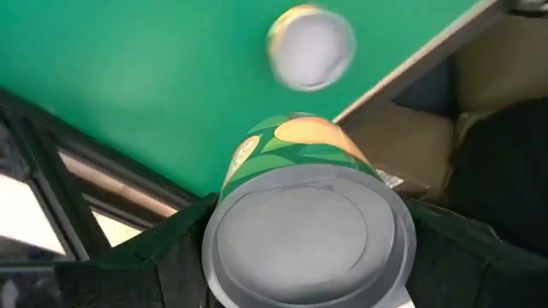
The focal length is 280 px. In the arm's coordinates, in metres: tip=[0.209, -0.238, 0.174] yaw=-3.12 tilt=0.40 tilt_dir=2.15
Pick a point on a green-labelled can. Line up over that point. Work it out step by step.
Green-labelled can: at (309, 231)
Where the gripper would land: (302, 204)
Gap right in the picture ≈ -0.005 m (as if seen from straight overhead; perspective puts the point's pixel right of the landing spot)
Gap up in the picture ≈ 0.012 m (as if seen from straight overhead; perspective puts the point's pixel below the landing spot)
Picture right, in the arm's axes = (cos(yaw), sin(yaw)) = (cos(-3.12), sin(-3.12)) = (-1.000, -0.022)
Picture up, in the arm's axes = (-sin(yaw), cos(yaw)) = (0.022, -1.000)
Move = gap right · picture right + gap up · picture up = -0.005 · (-1.000, -0.022) + 0.012 · (0.022, -1.000) = (0.005, -0.012) m
New position = tip + move = (0.209, -0.238) + (0.005, -0.012) = (0.214, -0.250) m
Distance to move = √(0.005² + (-0.012)²) = 0.013 m
Lined up to begin with (within 0.02 m)? 0.013 < 0.02, so yes
